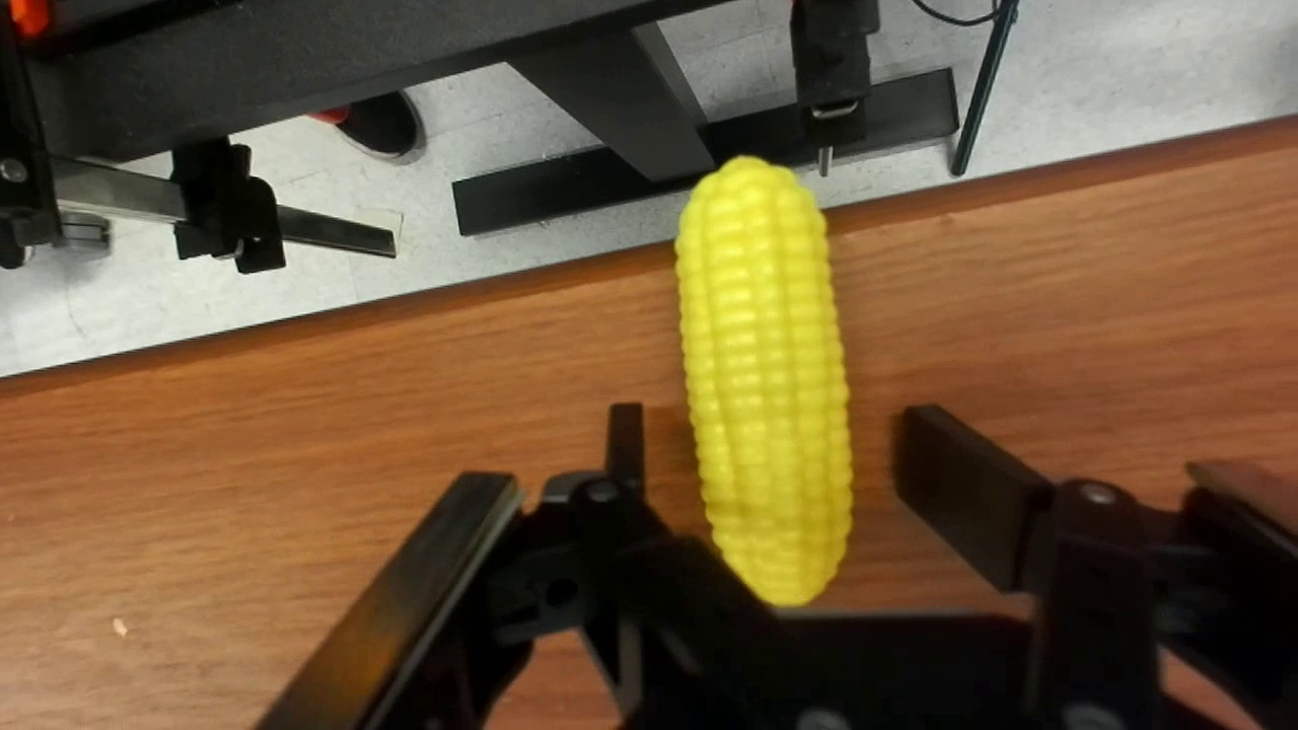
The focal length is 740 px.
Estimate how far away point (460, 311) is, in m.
0.19
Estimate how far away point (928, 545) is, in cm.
17.0
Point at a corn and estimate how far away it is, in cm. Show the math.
Position in the image: (759, 317)
Endpoints: (687, 390), (844, 372)
Apparent size = sqrt((844 - 687)^2 + (390 - 372)^2) = 158 px
Physical size ≈ 3.2 cm
Depth = focal length * physical size / apparent size = 740 * 3.2 / 158 = 15.0 cm
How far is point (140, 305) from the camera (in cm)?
108.0
